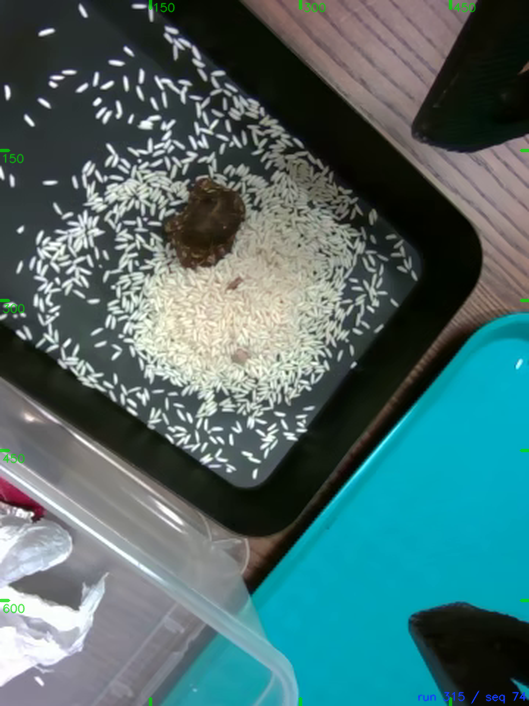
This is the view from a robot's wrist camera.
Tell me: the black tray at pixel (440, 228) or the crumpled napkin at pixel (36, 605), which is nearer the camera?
crumpled napkin

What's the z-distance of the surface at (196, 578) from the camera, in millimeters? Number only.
179

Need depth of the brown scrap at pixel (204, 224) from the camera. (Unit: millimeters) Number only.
246

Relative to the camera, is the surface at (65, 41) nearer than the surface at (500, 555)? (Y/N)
Y

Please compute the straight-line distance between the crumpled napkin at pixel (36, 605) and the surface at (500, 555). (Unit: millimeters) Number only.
267

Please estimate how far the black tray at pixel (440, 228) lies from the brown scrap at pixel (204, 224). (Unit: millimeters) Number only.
126

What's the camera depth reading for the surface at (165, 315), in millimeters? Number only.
247

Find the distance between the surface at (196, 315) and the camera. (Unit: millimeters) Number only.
249

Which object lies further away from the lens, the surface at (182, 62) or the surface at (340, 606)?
surface at (340, 606)

